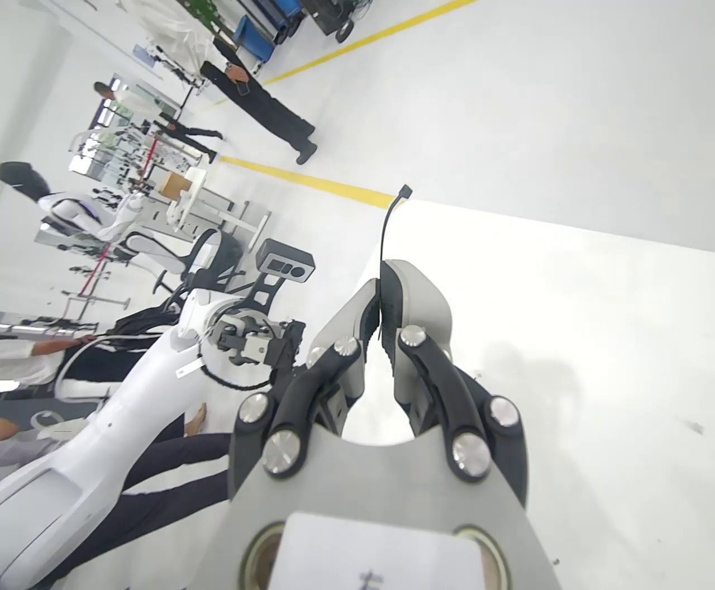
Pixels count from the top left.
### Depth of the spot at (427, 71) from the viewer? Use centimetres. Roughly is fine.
177 centimetres or so.

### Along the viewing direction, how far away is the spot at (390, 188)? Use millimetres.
1651 millimetres or so.

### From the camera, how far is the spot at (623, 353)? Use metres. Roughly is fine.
0.29 metres from the camera.

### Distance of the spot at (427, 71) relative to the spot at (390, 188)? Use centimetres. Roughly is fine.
I'd say 91 centimetres.

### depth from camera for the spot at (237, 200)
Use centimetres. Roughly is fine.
Estimated at 340 centimetres.

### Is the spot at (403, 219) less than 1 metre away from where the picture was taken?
Yes

